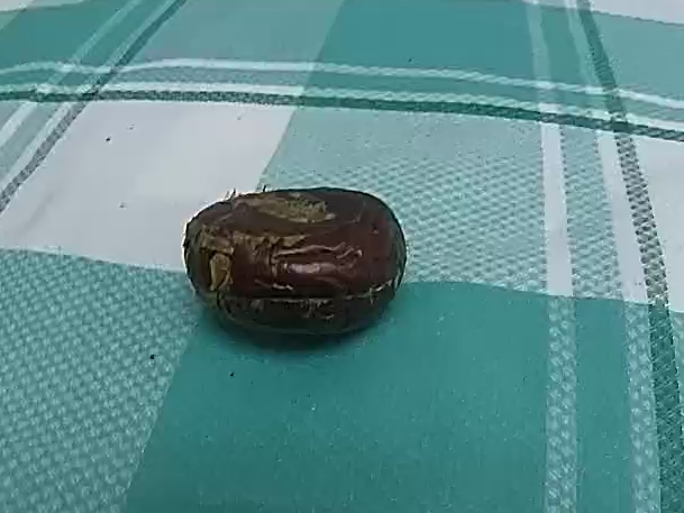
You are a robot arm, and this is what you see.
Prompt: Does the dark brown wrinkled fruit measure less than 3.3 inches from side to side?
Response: yes

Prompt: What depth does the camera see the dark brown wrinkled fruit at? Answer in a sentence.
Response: Measured from the camera, the dark brown wrinkled fruit is 4.9 inches away.

